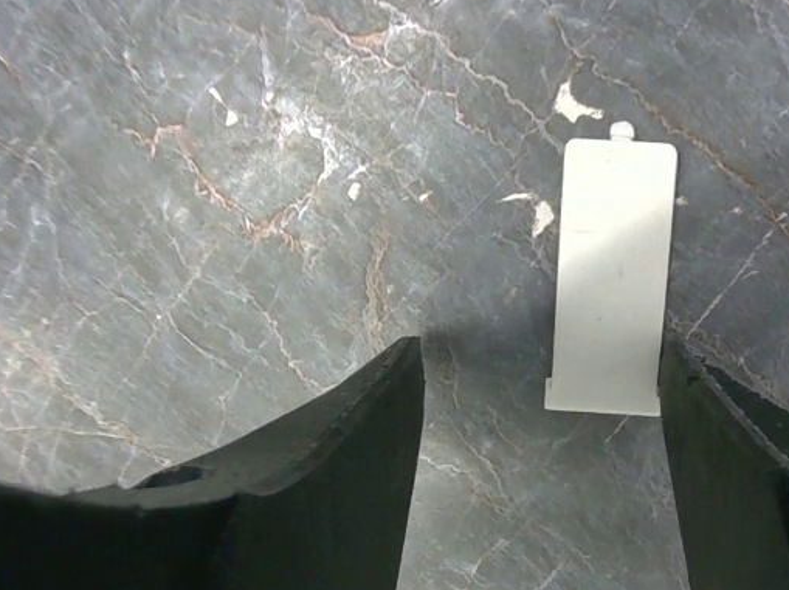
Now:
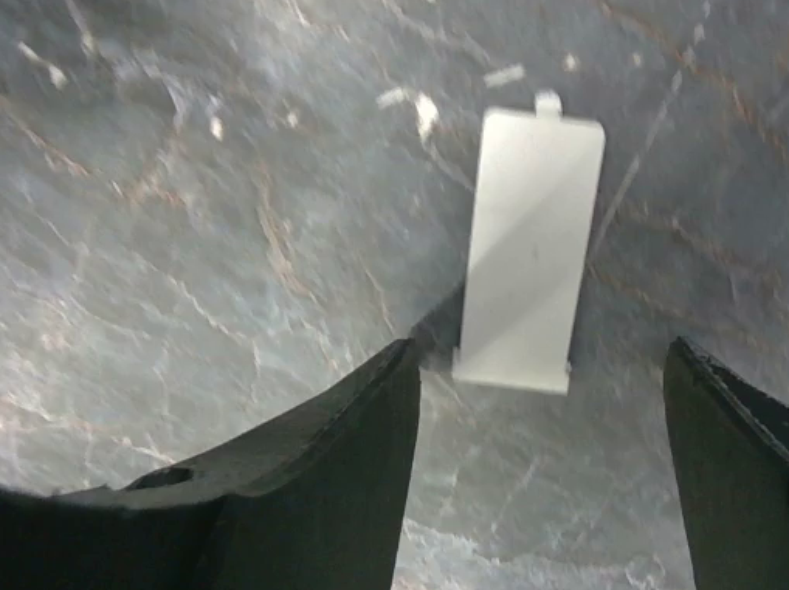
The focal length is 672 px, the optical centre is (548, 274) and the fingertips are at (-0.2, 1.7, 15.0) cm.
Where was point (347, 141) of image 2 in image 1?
[467, 227]
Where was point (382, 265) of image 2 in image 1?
[464, 343]
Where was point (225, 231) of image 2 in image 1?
[331, 282]
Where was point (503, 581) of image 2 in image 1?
out of view
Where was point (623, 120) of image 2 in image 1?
[715, 259]
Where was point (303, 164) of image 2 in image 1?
[420, 238]
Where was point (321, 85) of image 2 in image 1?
[458, 175]
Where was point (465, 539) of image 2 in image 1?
out of view
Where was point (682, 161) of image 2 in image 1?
[758, 305]
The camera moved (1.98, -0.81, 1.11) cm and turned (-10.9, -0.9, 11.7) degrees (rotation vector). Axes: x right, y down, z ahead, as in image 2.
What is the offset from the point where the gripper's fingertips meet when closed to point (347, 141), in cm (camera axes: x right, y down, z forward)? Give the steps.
Same point in image 1: (467, 227)
Lens distortion: small
Without the rotation = (467, 227) rotated by (10.9, 0.9, -11.7) degrees = (454, 113)
Parallax in x = 454 - 347 = 107 px
Pixels from centre = 454 - 548 = -94 px
Depth = (focal length * move right - pixels from centre * move ahead) / parallax = (672 * 1.98 - (-94) * 1.11) / 107 = (1330.56 - (-104.34)) / 107 = 1434.9 / 107 = 13.4 cm
Right of the camera = (x - centre x) * depth / focal length = (347 - 548) * 13.4 / 672 = -4.0 cm
Down from the camera = (y - centre y) * depth / focal length = (141 - 274) * 13.4 / 672 = -2.7 cm
Offset = (right, down, depth) - fingertips = (-4.0, -2.7, 13.4) - (-0.2, 1.7, 15.0) = (-3.8, -4.4, -1.6) cm
If I closed now, would that point be between the fingertips? no
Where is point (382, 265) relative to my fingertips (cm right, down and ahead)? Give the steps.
Same point in image 1: (464, 343)
Lens distortion: small
Without the rotation = (464, 343) rotated by (10.9, 0.9, -11.7) degrees = (478, 230)
Parallax in x = 478 - 382 = 96 px
Pixels from centre = 478 - 548 = -70 px
Depth = (focal length * move right - pixels from centre * move ahead) / parallax = (672 * 1.98 - (-70) * 1.11) / 96 = (1330.56 - (-77.7)) / 96 = 1408.26 / 96 = 14.7 cm
Right of the camera = (x - centre x) * depth / focal length = (382 - 548) * 14.7 / 672 = -3.6 cm
Down from the camera = (y - centre y) * depth / focal length = (265 - 274) * 14.7 / 672 = -0.2 cm
Offset = (right, down, depth) - fingertips = (-3.6, -0.2, 14.7) - (-0.2, 1.7, 15.0) = (-3.4, -1.9, -0.3) cm
If I closed now, would that point be between the fingertips? maybe
